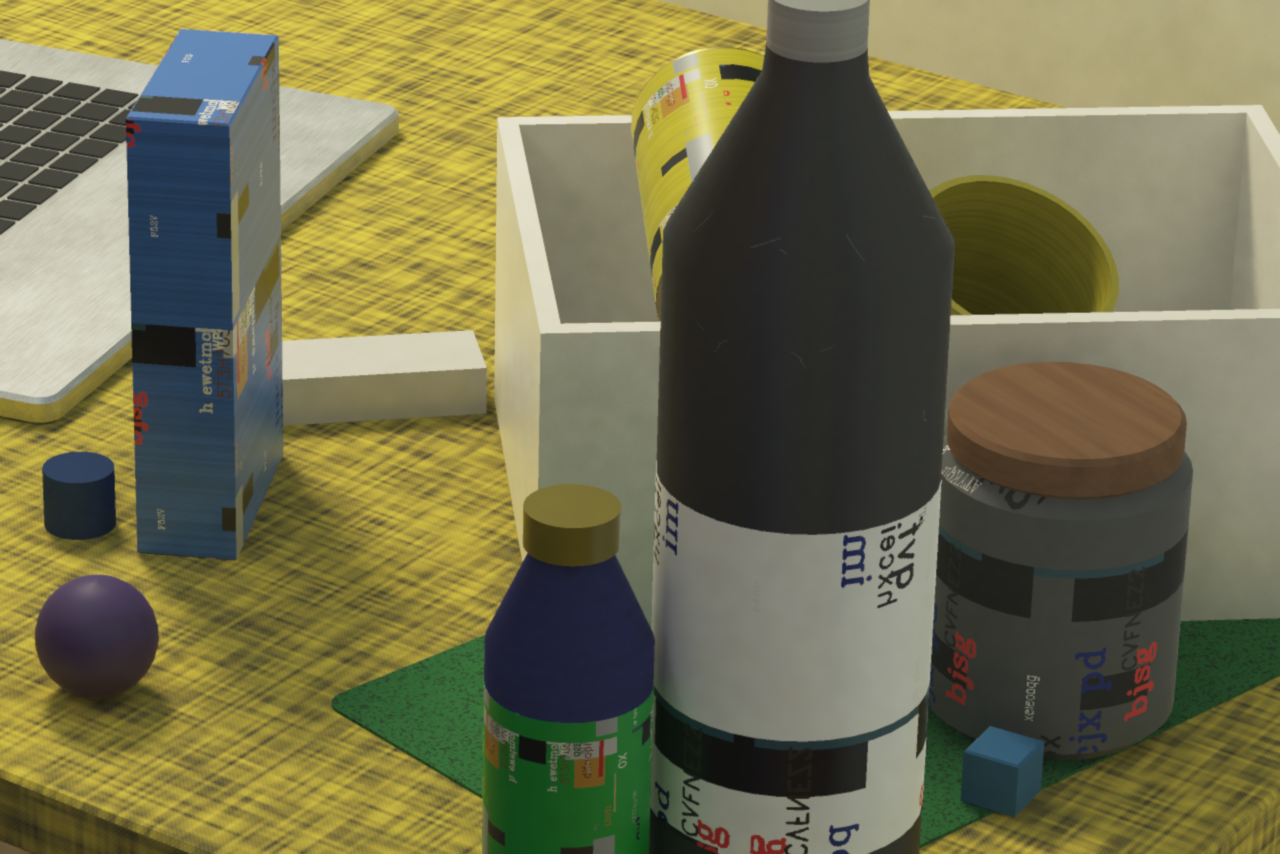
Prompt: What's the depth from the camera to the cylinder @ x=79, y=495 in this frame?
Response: 5.5 feet

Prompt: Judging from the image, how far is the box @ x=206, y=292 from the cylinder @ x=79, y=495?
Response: 0.3 feet

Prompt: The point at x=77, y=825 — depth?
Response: 5.0 feet

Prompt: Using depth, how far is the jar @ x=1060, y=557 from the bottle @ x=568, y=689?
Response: 0.7 feet

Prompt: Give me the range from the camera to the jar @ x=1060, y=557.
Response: 5.0 feet

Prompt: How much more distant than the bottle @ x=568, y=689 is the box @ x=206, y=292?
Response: 0.8 feet

